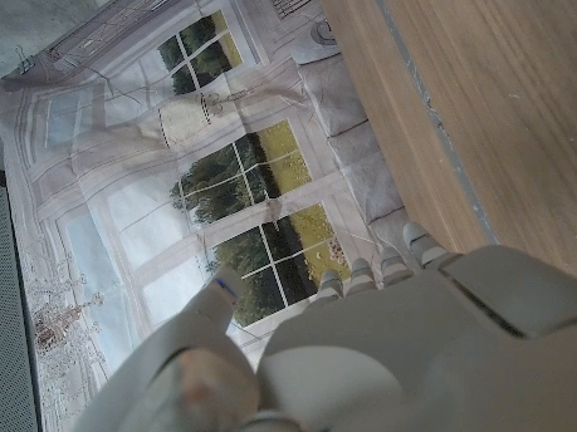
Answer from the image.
### camera to the spot at (461, 235) longer than camera to the spot at (301, 82)?
A) Yes B) No
B

### I'd like the distance from the camera to the spot at (396, 231).
A) 28.2 cm B) 85.7 cm C) 16.2 cm D) 49.2 cm
D

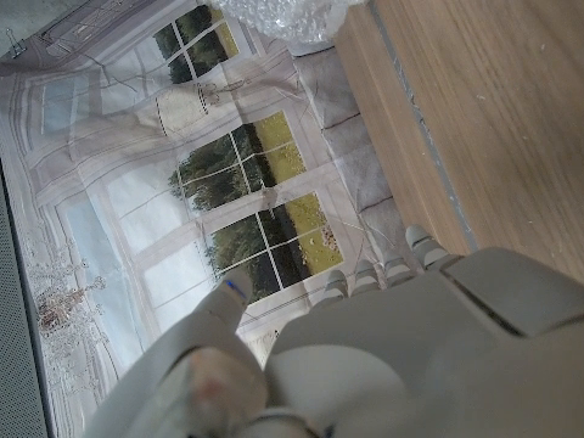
### camera to the spot at (411, 173) longer than camera to the spot at (572, 153)?
A) Yes B) No
A

### I'd like the distance from the camera to the spot at (86, 149).
A) 67.0 cm B) 46.2 cm C) 97.4 cm D) 31.8 cm
A

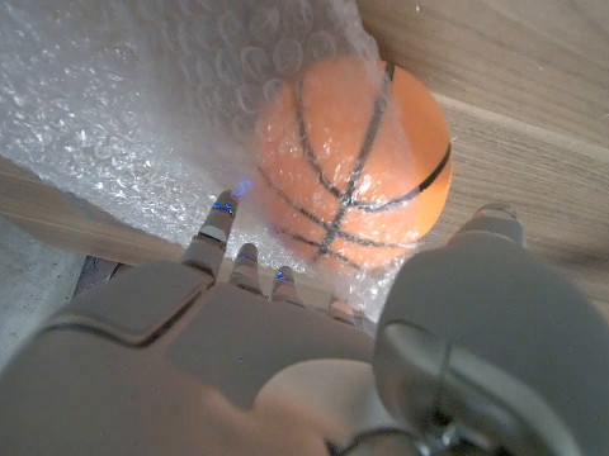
### camera to the spot at (594, 71) longer than camera to the spot at (58, 252)?
A) No B) Yes
A

### I'd like the distance from the camera to the spot at (513, 50).
A) 31.0 cm B) 15.8 cm
B

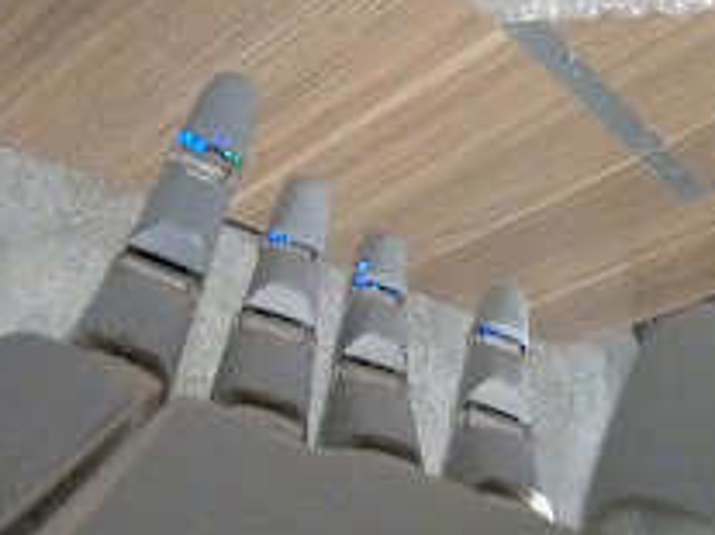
### camera to the spot at (77, 32) longer than camera to the spot at (291, 112)?
A) No B) Yes
A

### I'd like the distance from the camera to the spot at (15, 91).
A) 33.6 cm B) 18.3 cm
A

